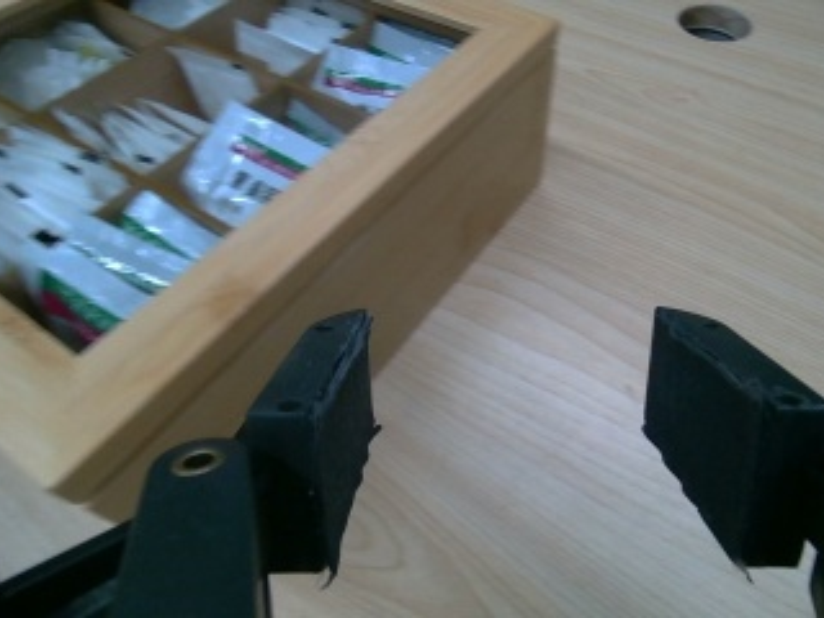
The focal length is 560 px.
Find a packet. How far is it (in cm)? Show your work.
Pixel: (155, 220)
Edge pixels: (158, 246), (181, 212)
Size in the image = sqrt((181 - 158)^2 + (246 - 212)^2) = 41 px
Physical size ≈ 1.4 cm
Depth = focal length * physical size / size in the image = 560 * 1.4 / 41 = 19.1 cm
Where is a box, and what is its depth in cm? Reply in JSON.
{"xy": [366, 238], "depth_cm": 17.8}
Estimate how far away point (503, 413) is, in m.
0.220
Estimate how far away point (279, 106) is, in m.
0.223
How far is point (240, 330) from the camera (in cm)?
14.6
